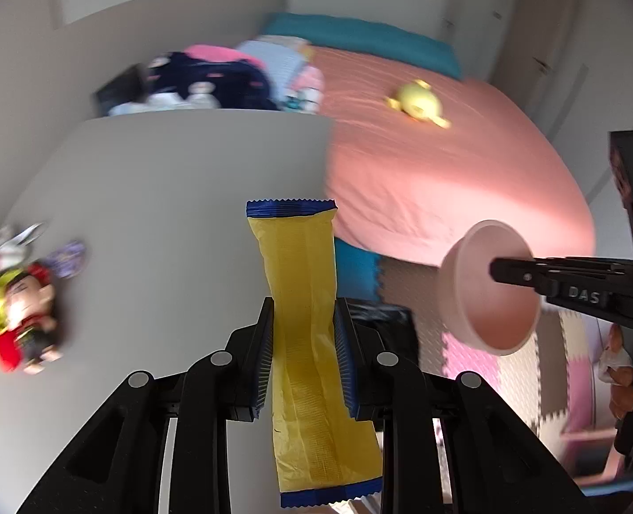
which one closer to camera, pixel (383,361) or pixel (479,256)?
Pixel (383,361).
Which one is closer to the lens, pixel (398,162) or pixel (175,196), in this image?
Pixel (175,196).
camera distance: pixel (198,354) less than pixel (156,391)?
No.
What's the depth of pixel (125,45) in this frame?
Roughly 36.8 centimeters.
